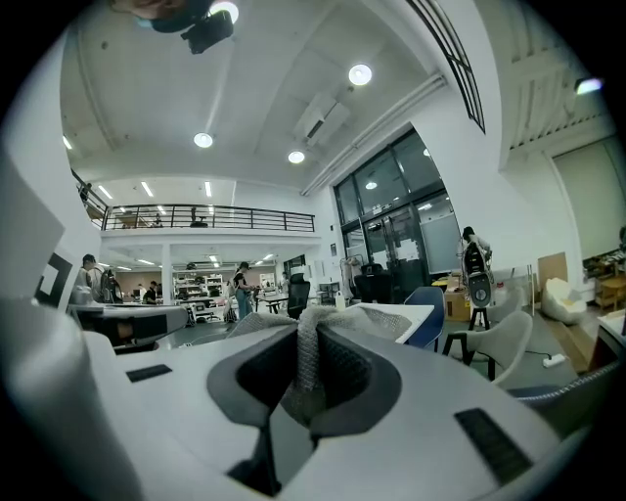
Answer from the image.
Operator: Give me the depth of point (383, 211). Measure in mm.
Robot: around 3770 millimeters
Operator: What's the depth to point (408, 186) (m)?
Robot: around 3.176 meters
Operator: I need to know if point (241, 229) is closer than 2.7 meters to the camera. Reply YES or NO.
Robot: NO
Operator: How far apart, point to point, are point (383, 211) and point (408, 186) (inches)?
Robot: around 37.0 inches
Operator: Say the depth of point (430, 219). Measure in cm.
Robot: around 279.9 centimeters
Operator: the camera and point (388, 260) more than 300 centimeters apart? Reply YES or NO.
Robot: YES
